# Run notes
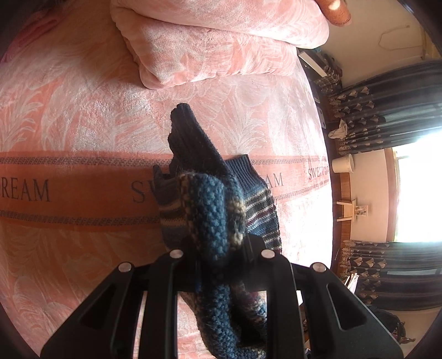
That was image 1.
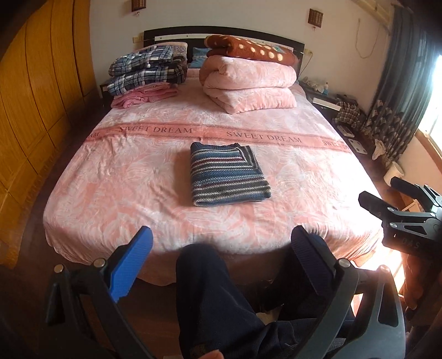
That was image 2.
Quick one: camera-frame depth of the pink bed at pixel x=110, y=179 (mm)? 570 mm
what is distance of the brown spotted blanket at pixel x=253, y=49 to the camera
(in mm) 750 mm
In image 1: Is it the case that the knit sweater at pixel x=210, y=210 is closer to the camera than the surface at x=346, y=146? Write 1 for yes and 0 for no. 1
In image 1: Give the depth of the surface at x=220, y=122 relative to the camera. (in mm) 402 mm
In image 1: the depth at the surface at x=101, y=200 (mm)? 245 mm
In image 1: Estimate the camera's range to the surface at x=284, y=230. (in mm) 494 mm
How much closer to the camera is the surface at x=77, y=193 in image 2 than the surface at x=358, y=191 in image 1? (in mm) 1305 mm
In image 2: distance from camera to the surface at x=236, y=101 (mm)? 907 mm
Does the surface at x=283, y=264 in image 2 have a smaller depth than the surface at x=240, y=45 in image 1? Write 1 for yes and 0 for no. 0
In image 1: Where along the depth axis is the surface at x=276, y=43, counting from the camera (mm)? 345 mm
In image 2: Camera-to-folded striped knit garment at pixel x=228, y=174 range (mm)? 563 mm
